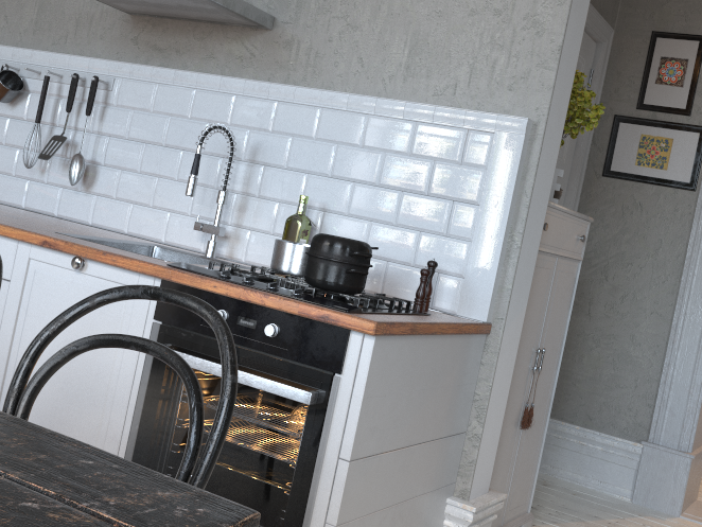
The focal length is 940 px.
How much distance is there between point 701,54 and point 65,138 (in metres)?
3.05

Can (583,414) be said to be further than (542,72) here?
Yes

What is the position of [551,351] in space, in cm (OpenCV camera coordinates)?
(78, 34, 359)

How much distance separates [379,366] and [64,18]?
244 centimetres

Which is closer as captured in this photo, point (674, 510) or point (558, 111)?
point (558, 111)

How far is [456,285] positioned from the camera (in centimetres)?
301

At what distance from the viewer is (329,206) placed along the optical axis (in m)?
3.26

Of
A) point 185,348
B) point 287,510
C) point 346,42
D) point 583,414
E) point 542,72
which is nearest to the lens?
point 287,510

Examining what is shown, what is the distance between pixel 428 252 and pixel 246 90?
97cm

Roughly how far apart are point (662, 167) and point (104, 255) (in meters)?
3.00

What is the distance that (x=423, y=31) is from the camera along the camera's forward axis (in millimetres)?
3170

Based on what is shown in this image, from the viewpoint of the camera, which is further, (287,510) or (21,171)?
(21,171)

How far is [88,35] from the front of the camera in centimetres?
395

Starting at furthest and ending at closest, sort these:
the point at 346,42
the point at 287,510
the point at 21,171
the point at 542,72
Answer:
the point at 21,171 > the point at 346,42 > the point at 542,72 > the point at 287,510

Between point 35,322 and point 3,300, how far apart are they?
0.49ft

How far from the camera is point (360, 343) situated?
2.36 m

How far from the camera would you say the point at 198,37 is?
3.66 m

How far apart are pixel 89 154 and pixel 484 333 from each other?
184 cm

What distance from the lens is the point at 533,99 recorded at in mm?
2956

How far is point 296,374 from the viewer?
96.0 inches

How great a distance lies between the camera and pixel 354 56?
10.8 feet

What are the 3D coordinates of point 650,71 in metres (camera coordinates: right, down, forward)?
(1.55, -0.99, 4.71)

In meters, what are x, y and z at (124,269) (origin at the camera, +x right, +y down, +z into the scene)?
(-0.65, 0.02, 2.77)
